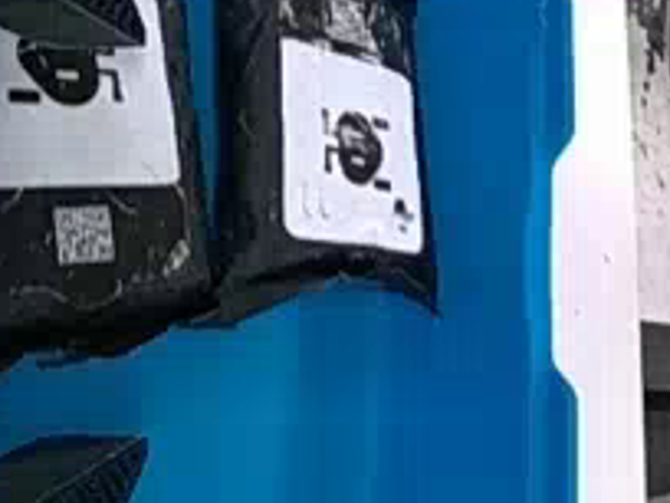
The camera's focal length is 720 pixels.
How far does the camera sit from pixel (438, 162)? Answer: 26.3 centimeters
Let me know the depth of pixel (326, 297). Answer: 26.5 centimeters
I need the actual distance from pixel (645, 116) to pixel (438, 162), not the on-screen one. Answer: 189.6 centimeters
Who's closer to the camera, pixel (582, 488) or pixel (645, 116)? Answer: pixel (582, 488)
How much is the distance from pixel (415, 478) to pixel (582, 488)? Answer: 14.5 centimeters
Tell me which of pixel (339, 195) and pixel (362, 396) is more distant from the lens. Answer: pixel (362, 396)
